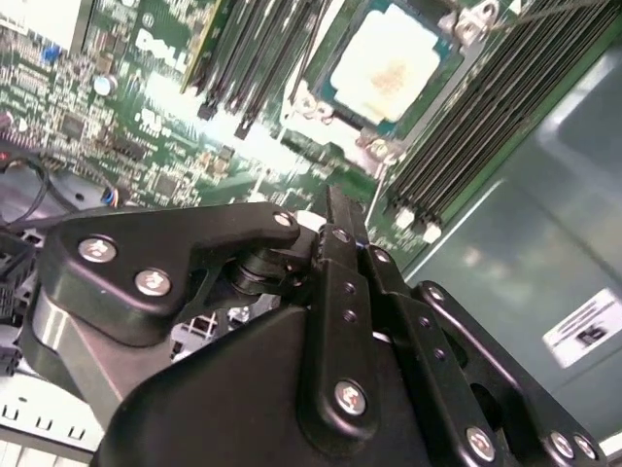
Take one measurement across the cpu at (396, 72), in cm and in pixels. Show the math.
Physical span ~ 4.4 cm
Edge pixels: (350, 43), (422, 89)
Span in pixels = sqrt((422 - 350)**2 + (89 - 43)**2) = 85 px
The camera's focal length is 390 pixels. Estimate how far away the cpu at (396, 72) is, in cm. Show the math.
Distance = focal length * physical span / span in pixels = 390 * 4.4 / 85 = 20.2 cm
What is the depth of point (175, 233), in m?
0.087
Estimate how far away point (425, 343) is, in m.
0.089
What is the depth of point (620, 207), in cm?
15.3
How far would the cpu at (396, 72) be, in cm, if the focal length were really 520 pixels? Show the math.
Distance = focal length * physical span / span in pixels = 520 * 4.4 / 85 = 26.9 cm
